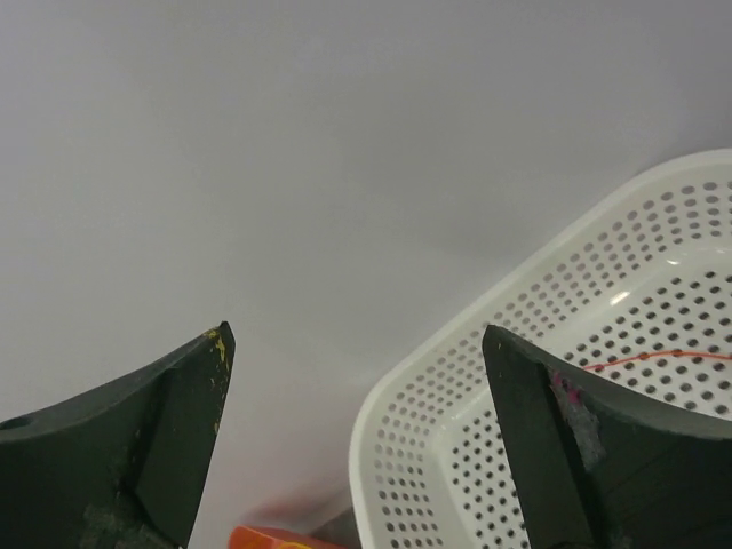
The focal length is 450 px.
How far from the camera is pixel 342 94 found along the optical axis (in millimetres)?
211

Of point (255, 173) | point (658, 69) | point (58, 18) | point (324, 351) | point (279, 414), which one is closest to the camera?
point (58, 18)

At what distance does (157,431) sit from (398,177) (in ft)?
0.620

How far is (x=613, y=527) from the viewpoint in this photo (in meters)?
0.075

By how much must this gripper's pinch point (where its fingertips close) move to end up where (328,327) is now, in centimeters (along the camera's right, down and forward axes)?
(-2.3, 1.6, 16.6)

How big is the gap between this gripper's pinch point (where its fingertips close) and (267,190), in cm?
11.6

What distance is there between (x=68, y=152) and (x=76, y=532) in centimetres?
17.8

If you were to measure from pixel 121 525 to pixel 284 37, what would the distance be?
182 mm

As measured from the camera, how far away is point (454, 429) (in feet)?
1.295

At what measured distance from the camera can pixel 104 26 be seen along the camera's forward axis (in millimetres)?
169

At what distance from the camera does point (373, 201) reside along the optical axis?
0.839 feet

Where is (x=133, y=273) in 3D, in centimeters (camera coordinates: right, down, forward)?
(-12.6, -0.1, 24.3)

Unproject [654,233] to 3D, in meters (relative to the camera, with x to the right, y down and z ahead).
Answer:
(0.212, -0.030, 0.323)

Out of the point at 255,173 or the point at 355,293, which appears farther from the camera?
the point at 355,293

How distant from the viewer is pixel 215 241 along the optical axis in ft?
0.801

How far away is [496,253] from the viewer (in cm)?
31.3

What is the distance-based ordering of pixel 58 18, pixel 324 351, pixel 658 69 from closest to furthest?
pixel 58 18 < pixel 658 69 < pixel 324 351

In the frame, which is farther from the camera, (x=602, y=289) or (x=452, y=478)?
(x=452, y=478)

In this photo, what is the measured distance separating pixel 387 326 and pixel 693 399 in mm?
211

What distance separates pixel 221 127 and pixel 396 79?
0.280ft

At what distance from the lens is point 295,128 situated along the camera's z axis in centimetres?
21.5

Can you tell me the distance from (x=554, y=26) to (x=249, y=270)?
8.06 inches

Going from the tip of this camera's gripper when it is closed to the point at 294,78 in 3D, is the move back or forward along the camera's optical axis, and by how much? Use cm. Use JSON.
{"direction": "forward", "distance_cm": 5.1}

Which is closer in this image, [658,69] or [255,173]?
[255,173]

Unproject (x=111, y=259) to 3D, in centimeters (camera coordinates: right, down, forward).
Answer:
(-13.3, -0.9, 23.4)

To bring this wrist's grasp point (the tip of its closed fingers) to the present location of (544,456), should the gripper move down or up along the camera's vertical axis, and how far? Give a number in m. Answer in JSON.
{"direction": "down", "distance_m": 0.021}

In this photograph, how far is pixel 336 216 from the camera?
255 millimetres
